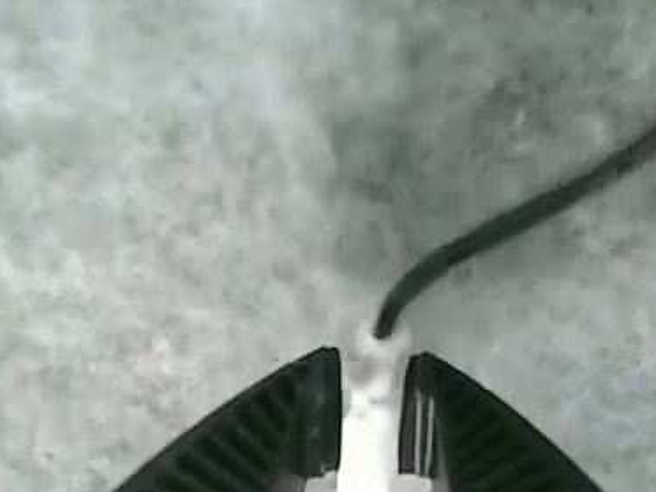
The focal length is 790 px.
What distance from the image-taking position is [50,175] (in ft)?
0.410

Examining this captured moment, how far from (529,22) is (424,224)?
0.115ft

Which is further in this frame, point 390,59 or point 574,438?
point 574,438

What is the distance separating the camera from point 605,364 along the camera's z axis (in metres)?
0.135

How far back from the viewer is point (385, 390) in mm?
129

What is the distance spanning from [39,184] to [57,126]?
0.44 inches

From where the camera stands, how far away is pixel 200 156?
0.120m

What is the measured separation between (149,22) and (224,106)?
0.048ft

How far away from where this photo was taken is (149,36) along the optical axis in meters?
0.110

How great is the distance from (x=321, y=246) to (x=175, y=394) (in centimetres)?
4.4

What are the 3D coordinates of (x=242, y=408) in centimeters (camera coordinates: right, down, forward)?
(-1.2, 2.2, 11.1)

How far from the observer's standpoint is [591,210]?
4.63 inches

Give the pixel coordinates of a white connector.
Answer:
(367, 469)

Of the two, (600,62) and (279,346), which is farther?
(279,346)

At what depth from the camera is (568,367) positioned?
136mm

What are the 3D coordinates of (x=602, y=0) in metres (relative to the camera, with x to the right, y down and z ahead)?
(0.035, -0.032, 0.100)

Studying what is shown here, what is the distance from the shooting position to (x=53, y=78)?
11.5 centimetres
